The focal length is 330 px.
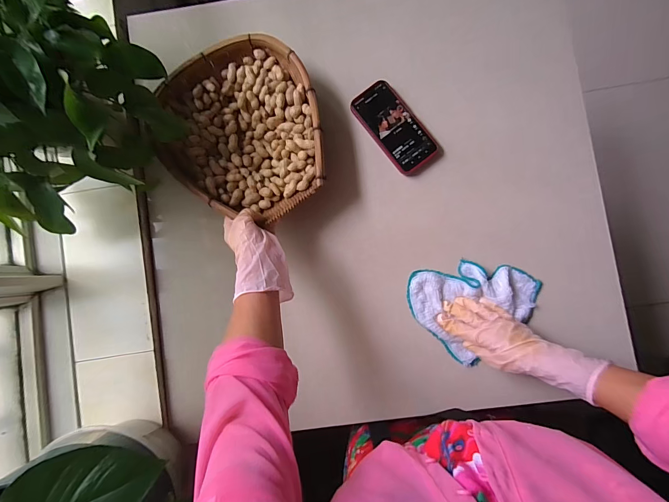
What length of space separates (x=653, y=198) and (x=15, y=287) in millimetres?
1938

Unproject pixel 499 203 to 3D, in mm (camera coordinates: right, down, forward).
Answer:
(298, -86, 591)

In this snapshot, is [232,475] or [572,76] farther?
[572,76]

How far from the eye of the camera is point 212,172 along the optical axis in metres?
0.55

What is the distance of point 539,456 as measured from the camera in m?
0.26

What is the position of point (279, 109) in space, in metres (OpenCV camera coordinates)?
(-0.096, -0.244, 0.563)

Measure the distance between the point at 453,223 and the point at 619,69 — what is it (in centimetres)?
173.9

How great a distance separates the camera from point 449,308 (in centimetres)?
55.0

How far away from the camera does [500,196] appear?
591 millimetres

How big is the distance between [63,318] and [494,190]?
0.81 metres

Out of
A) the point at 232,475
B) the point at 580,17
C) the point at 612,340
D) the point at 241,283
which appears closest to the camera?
the point at 232,475

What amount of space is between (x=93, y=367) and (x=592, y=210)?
3.017 ft

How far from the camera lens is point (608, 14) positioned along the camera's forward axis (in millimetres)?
1521

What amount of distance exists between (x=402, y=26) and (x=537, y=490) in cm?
71.0

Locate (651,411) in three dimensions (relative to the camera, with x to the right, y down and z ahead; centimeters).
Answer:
(31.7, 16.1, 32.7)

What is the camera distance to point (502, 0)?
0.62 m

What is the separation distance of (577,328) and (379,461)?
17.53 inches

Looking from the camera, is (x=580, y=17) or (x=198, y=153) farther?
(x=580, y=17)

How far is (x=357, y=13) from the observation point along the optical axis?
0.63 m

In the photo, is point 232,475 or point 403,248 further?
point 403,248

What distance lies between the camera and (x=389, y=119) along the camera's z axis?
1.899 feet

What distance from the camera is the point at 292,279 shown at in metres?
0.59

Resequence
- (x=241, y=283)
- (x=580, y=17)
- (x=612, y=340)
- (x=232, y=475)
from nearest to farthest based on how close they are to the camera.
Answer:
1. (x=232, y=475)
2. (x=241, y=283)
3. (x=612, y=340)
4. (x=580, y=17)
